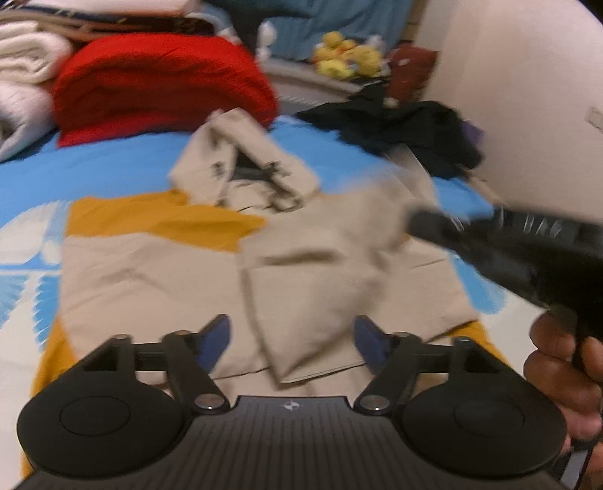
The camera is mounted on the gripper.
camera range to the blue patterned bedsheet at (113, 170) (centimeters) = 44
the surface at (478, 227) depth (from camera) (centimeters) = 12
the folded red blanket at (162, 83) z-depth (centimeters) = 48
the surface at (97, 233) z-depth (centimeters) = 28
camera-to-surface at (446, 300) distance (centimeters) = 34
